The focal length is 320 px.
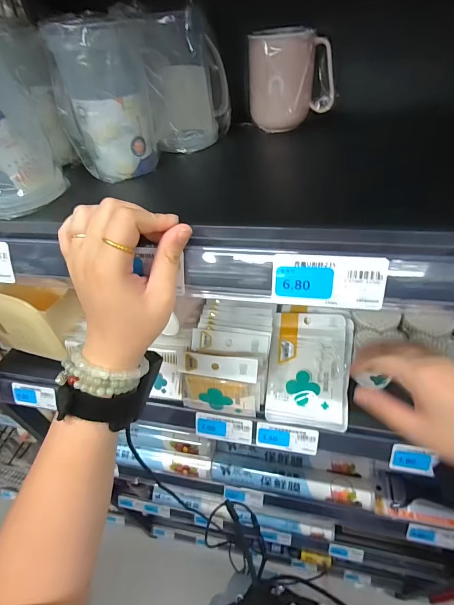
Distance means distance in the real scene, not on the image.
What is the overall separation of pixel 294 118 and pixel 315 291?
29.4 cm

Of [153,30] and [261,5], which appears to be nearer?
[153,30]

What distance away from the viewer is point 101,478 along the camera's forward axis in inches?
10.81

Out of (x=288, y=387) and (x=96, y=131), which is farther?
(x=288, y=387)

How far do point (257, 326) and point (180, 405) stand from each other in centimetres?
15.6

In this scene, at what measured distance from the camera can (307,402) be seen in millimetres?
415

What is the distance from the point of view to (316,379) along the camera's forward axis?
1.365 ft

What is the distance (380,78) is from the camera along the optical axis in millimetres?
429

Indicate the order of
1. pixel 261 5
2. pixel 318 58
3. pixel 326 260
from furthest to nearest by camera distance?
pixel 261 5 → pixel 318 58 → pixel 326 260

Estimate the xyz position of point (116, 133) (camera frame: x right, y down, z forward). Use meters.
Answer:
(-0.114, -0.174, 0.330)

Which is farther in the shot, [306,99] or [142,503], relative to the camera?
[142,503]

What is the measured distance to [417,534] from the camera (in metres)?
0.57

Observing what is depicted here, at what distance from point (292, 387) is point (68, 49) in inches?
16.91

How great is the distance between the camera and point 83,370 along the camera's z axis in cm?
24.9

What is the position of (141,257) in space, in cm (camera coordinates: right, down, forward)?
(-7.1, -3.7, 26.4)

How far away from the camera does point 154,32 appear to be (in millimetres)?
319

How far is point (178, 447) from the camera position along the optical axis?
613 millimetres

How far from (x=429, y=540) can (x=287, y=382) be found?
1.447 ft

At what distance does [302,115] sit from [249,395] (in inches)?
14.72

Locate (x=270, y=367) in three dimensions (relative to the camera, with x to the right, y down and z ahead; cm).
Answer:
(6.0, 9.0, 44.3)

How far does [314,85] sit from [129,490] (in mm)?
968

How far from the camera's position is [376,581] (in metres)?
1.00

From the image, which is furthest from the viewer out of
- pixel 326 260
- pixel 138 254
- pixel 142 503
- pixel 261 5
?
pixel 142 503
